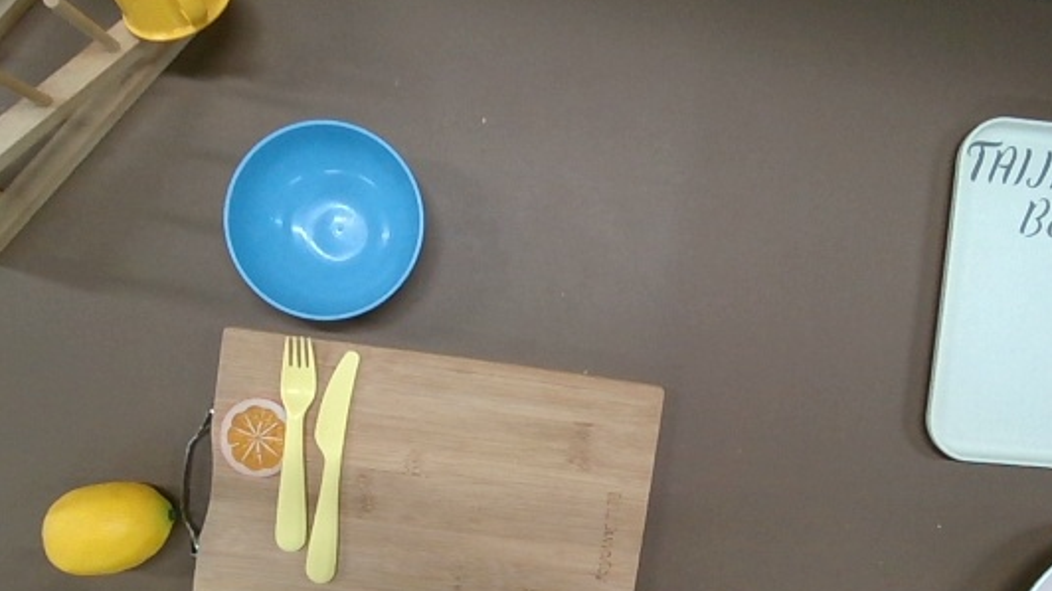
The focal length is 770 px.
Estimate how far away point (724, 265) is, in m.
0.586
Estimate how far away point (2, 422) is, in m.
0.568
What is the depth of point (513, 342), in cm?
58.2
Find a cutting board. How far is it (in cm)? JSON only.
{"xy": [436, 506], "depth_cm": 57.5}
